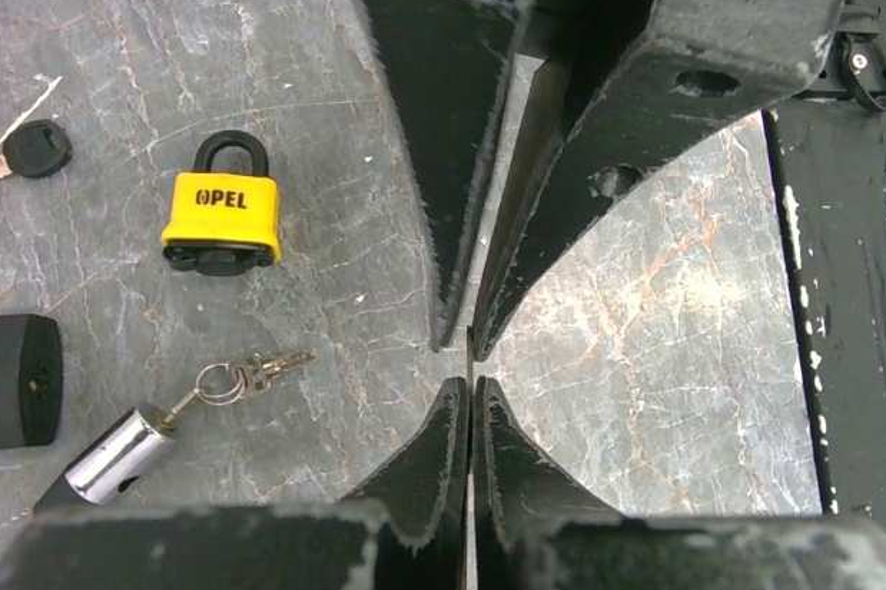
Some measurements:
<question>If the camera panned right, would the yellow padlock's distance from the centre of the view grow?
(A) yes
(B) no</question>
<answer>A</answer>
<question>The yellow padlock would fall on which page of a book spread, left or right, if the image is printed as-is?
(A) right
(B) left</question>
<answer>B</answer>
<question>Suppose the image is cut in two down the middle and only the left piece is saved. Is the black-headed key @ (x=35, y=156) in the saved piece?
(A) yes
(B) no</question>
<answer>A</answer>
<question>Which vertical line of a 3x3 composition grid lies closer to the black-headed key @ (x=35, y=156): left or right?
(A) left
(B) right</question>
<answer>A</answer>
